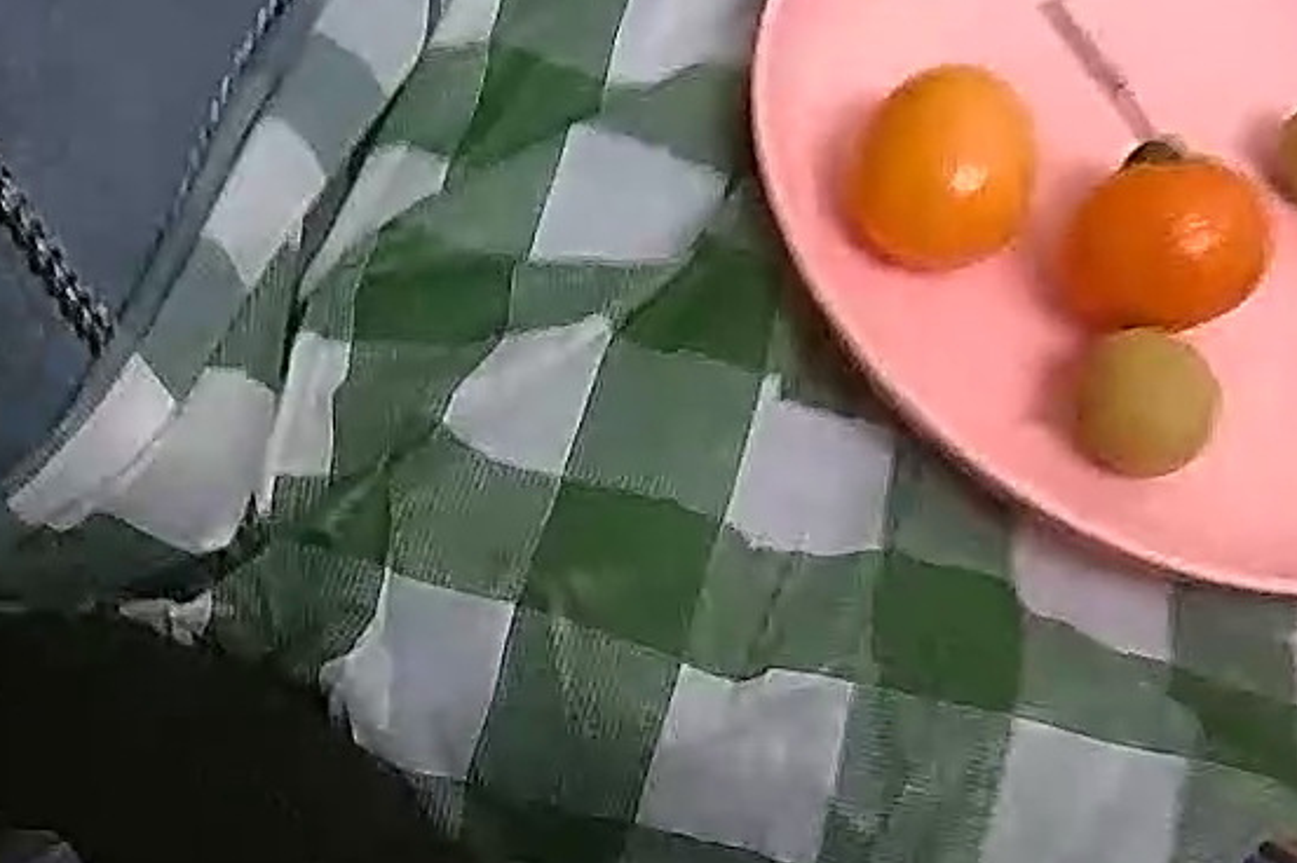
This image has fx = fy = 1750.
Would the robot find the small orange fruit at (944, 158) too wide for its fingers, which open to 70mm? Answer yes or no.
No.
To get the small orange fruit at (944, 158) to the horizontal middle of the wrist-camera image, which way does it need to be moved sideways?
left
